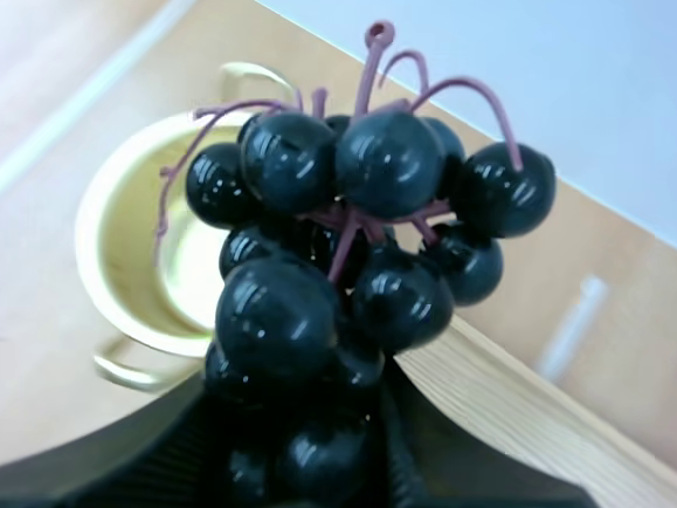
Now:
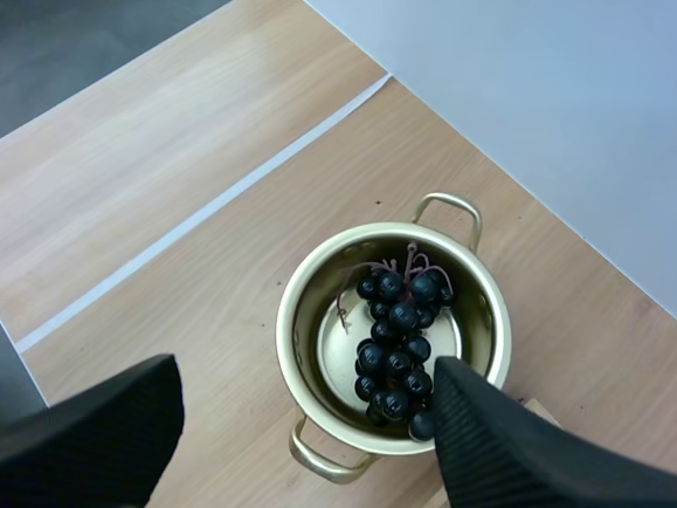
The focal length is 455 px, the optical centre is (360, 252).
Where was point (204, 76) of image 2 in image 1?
[73, 25]
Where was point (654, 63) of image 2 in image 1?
out of view
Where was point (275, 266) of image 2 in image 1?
hidden
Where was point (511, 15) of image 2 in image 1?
out of view
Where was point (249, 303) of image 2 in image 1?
hidden
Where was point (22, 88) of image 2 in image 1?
out of view
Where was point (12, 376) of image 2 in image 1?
out of view
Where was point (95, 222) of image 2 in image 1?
out of view
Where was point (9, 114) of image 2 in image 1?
out of view
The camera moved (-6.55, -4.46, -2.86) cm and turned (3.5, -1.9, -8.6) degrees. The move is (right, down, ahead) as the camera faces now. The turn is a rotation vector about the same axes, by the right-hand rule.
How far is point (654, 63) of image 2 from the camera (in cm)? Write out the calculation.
In image 1: out of view, so can't triangulate
Depth by eye ≈ 26.4 cm
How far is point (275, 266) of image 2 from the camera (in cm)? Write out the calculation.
In image 1: hidden, so can't triangulate
Depth by eye ≈ 42.0 cm
